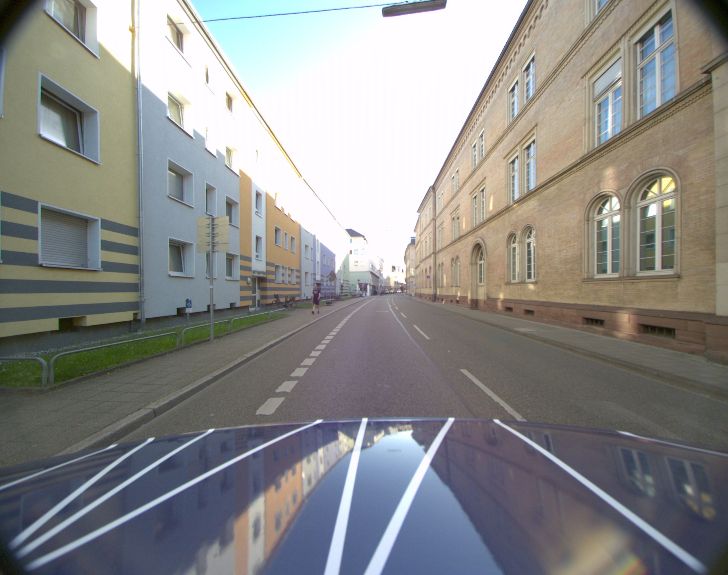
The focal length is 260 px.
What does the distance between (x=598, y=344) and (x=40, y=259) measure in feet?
47.1

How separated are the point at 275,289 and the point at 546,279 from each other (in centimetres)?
1599

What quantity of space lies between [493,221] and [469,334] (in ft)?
29.5

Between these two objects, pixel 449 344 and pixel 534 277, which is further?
pixel 534 277

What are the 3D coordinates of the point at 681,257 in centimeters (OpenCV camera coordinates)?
(733, -76, 594)

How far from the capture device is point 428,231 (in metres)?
34.5

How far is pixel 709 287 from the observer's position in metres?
5.46

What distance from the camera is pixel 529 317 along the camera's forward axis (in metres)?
12.0

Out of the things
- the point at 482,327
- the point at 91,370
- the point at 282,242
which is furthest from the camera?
the point at 282,242

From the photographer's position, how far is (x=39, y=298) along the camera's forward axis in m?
5.46

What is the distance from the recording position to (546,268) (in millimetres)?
10751

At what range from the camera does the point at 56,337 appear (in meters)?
5.83

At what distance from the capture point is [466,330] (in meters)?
10.8

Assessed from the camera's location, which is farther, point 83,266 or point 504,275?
point 504,275

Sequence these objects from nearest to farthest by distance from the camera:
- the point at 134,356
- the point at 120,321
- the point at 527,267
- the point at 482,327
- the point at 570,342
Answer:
the point at 134,356, the point at 120,321, the point at 570,342, the point at 482,327, the point at 527,267

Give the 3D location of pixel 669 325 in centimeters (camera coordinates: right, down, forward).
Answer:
(729, 84, 613)

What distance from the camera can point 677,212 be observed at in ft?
19.7

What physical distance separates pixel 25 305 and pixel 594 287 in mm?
14770

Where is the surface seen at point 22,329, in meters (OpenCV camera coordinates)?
(-6.96, 0.80, 5.18)

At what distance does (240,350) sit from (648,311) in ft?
35.3

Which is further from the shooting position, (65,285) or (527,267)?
(527,267)

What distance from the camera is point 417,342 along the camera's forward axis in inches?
313

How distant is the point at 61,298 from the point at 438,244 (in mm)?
29470
